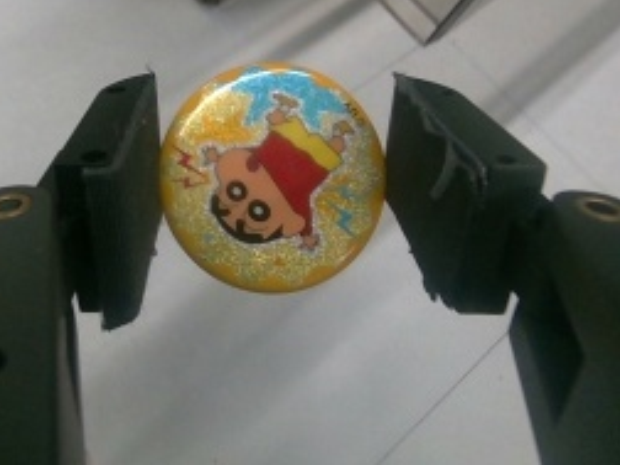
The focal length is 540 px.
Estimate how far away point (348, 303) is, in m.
0.166
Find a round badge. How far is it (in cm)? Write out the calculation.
Pixel: (271, 153)
Edge pixels: (271, 65), (271, 291)
Size in the image = 291 - 65 = 226 px
Actual size ~ 3.9 cm
Depth = focal length * actual size / size in the image = 540 * 3.9 / 226 = 9.3 cm
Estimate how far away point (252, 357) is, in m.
0.157
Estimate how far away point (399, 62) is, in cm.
20.2
